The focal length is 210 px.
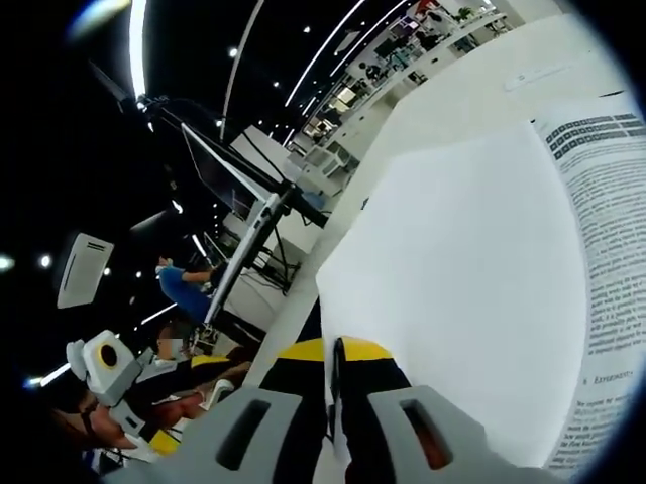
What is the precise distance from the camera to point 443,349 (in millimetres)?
104

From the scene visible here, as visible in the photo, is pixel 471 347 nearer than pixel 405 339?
Yes

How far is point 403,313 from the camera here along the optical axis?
14.8 centimetres

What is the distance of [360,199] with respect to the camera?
397 millimetres

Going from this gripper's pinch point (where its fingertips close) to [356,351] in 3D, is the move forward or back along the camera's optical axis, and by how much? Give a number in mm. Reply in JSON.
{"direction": "back", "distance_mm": 32}

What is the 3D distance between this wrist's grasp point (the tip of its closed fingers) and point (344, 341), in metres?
0.03

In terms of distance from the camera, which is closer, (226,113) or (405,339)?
(405,339)

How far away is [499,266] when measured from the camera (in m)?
0.10

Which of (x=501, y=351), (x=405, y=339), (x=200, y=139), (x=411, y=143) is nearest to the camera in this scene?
(x=501, y=351)

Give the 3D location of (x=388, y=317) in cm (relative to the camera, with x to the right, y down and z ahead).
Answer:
(4.4, 5.4, 15.5)

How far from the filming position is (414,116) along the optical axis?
0.45 meters

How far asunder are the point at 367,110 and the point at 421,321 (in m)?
2.59

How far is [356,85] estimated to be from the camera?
13.906 feet

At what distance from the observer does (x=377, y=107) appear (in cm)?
209.0

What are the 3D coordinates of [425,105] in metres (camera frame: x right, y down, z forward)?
(0.247, -0.373, 0.430)

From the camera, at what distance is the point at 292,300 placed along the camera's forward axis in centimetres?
37.4

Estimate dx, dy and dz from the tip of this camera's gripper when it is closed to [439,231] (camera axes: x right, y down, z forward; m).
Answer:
(0.090, -0.075, 0.043)

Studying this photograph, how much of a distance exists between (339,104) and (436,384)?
5.76 metres

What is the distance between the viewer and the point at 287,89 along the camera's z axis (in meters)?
4.08

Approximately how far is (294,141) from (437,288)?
5.63 meters

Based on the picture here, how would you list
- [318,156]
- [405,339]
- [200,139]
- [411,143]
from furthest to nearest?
[318,156] > [411,143] > [200,139] > [405,339]

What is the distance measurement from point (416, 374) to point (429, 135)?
358 mm

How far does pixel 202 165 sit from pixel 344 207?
0.36 meters

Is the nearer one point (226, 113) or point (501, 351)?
point (501, 351)

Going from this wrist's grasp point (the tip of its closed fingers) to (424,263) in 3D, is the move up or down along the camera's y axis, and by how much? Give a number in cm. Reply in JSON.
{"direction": "up", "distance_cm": 4.8}

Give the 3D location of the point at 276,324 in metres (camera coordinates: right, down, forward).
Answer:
(-0.104, 0.146, 0.377)

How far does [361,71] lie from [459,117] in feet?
18.31
